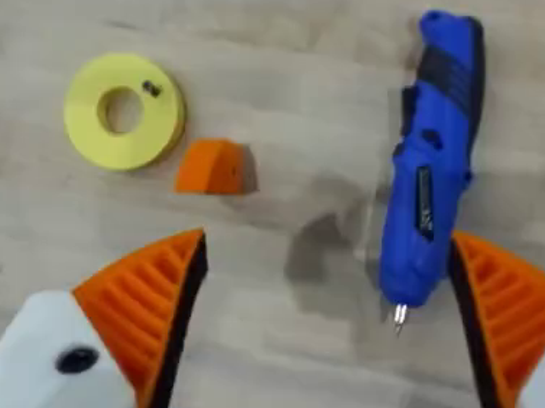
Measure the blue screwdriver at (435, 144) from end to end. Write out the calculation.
Actual span: about 19.7 cm
Edges: (412, 307), (454, 15)
Span in the image = sqrt((454 - 412)^2 + (307 - 15)^2) = 295 px
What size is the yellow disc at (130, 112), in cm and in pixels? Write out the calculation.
Actual span: about 9.2 cm
Edges: (65, 112), (184, 112)
Span in the image = 184 - 65 = 119 px
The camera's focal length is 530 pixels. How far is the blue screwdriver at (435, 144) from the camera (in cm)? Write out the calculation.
Depth = focal length * actual span / span in the image = 530 * 19.7 / 295 = 35.4 cm
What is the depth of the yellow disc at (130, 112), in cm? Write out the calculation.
Depth = focal length * actual span / span in the image = 530 * 9.2 / 119 = 41.0 cm
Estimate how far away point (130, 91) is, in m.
0.408
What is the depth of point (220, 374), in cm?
40.3
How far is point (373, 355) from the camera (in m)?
0.391
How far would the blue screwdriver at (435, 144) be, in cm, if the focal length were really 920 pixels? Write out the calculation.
Depth = focal length * actual span / span in the image = 920 * 19.7 / 295 = 61.4 cm
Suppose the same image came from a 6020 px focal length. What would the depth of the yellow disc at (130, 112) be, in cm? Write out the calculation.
Depth = focal length * actual span / span in the image = 6020 * 9.2 / 119 = 465.4 cm
